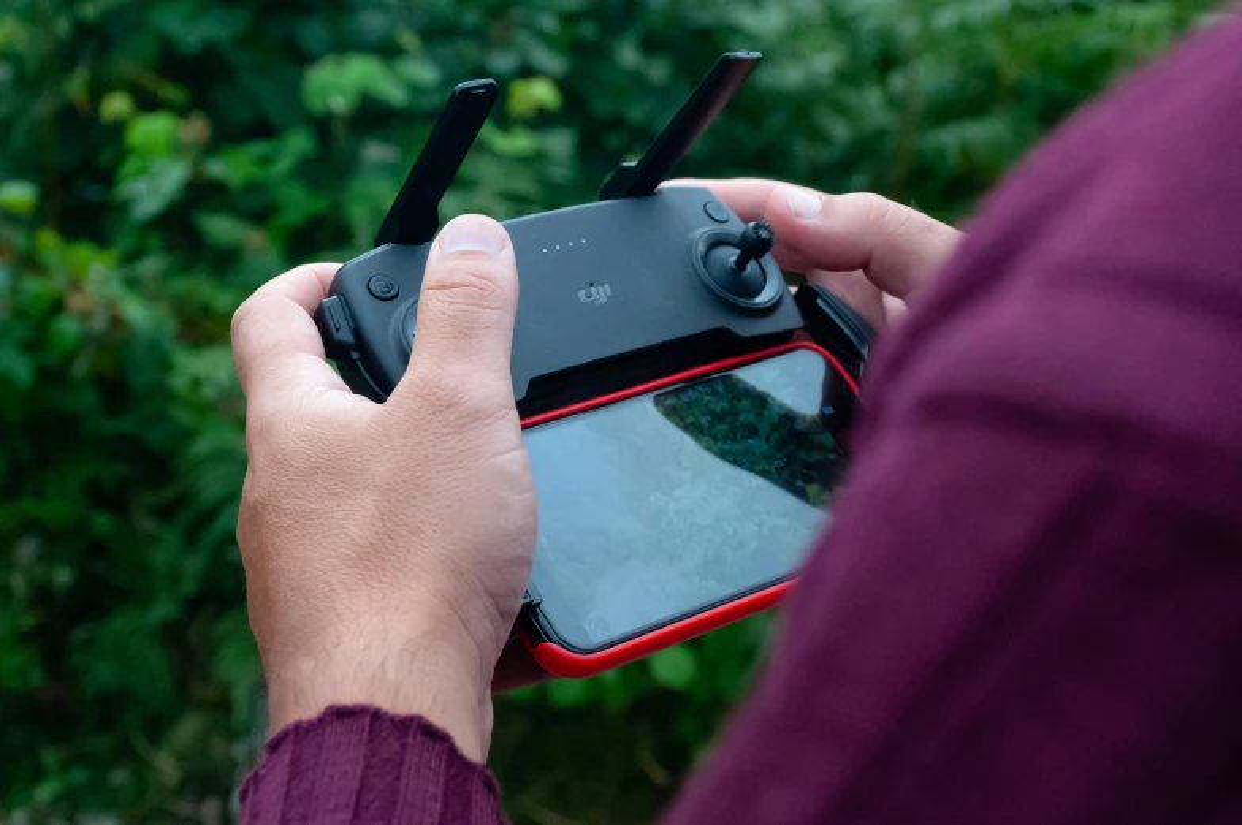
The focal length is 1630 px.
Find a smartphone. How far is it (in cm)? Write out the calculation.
Location: (680, 502)
Opposite edges: (528, 629), (841, 369)
Size in the image = sqrt((841 - 528)**2 + (629 - 369)**2) = 407 px
Real size ~ 10.3 cm
Depth = focal length * real size / size in the image = 1630 * 10.3 / 407 = 41.3 cm
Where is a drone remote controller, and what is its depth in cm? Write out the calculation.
Location: (591, 285)
Opposite edges: (335, 285), (867, 328)
Size in the image = sqrt((867 - 335)**2 + (328 - 285)**2) = 534 px
Real size ~ 14.1 cm
Depth = focal length * real size / size in the image = 1630 * 14.1 / 534 = 43.0 cm
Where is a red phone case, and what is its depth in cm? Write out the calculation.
Location: (691, 623)
Opposite edges: (612, 667), (742, 357)
Size in the image = sqrt((742 - 612)**2 + (667 - 357)**2) = 336 px
Real size ~ 8.1 cm
Depth = focal length * real size / size in the image = 1630 * 8.1 / 336 = 39.3 cm
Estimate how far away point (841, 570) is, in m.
0.236
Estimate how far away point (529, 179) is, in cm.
62.1
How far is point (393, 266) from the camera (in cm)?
41.2
